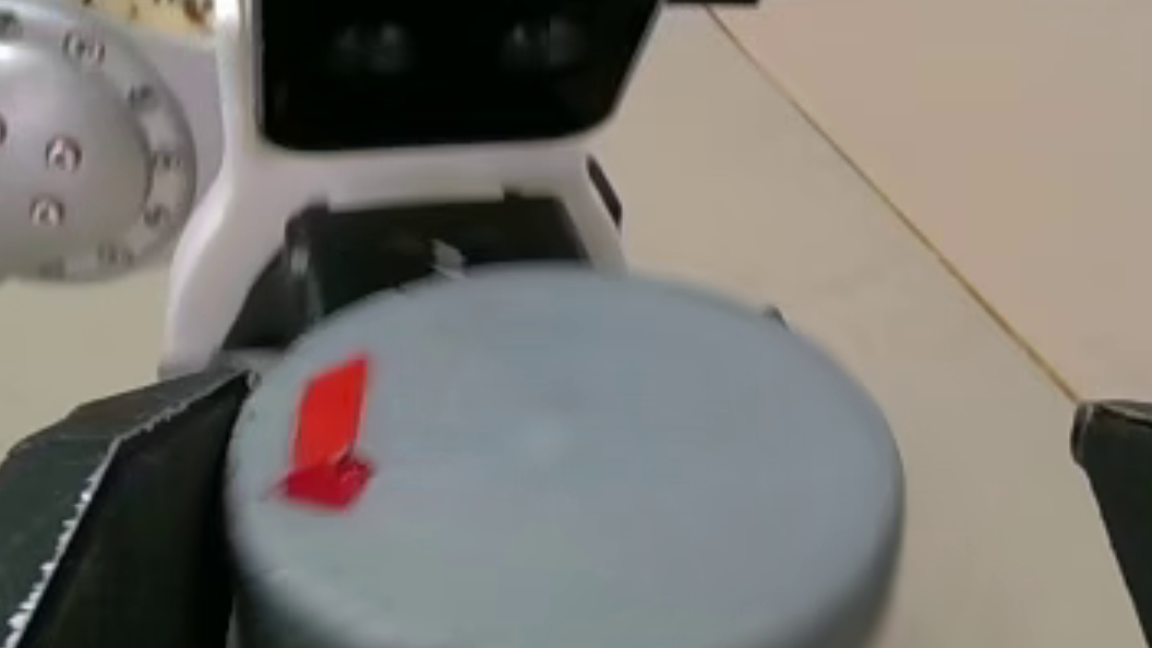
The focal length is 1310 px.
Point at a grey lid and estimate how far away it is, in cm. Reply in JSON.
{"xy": [613, 554], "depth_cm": 7.8}
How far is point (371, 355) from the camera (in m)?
0.099
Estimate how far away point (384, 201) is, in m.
0.157
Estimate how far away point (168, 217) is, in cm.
22.6
